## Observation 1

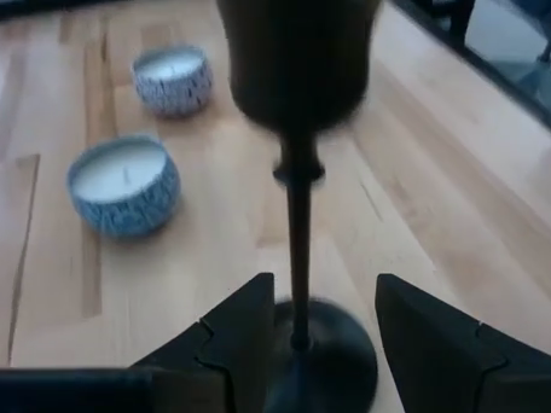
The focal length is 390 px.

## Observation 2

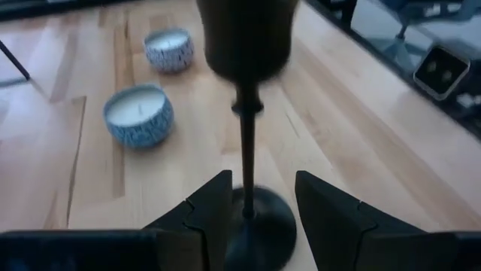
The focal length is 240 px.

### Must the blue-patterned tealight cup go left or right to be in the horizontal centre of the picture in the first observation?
right

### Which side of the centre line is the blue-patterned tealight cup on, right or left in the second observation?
left

